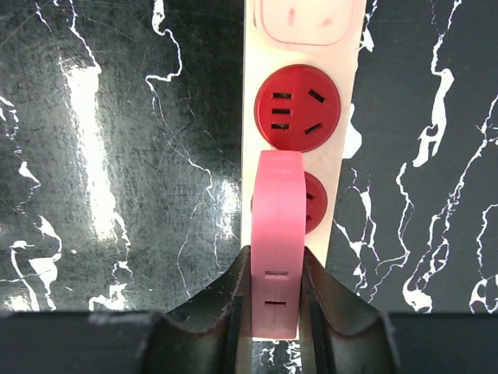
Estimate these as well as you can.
A scan reads the image's pixels row by row starting from the bottom. Which does it reach first, the beige power strip at (311, 31) or the free red socket at (297, 103)? Format: JSON
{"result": "the free red socket"}
If a loop walks image rows from top to bottom, which of the free red socket at (297, 103) or the beige power strip at (311, 31) does it hit last? Format: JSON
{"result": "the free red socket"}
